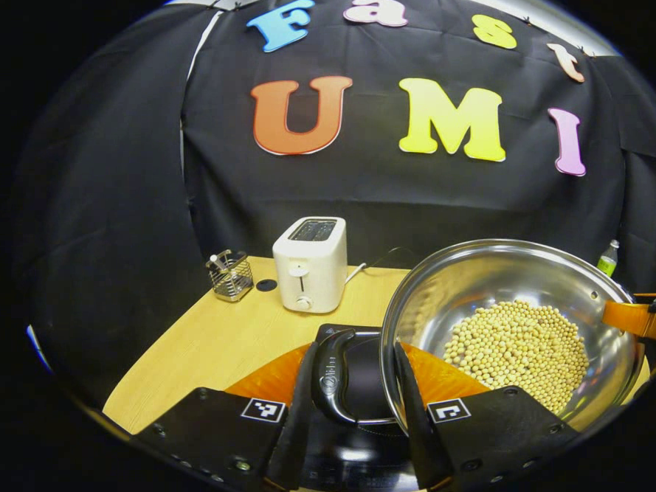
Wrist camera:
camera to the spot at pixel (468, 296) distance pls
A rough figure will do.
Roughly 20 cm from the viewpoint.
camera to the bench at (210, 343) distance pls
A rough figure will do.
Roughly 35 cm from the viewpoint.
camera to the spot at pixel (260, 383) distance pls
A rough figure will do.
Roughly 9 cm from the viewpoint.
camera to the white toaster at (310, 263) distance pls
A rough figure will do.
Roughly 39 cm from the viewpoint.
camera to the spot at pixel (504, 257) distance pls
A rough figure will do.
Roughly 19 cm from the viewpoint.
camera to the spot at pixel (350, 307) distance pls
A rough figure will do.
Roughly 46 cm from the viewpoint.
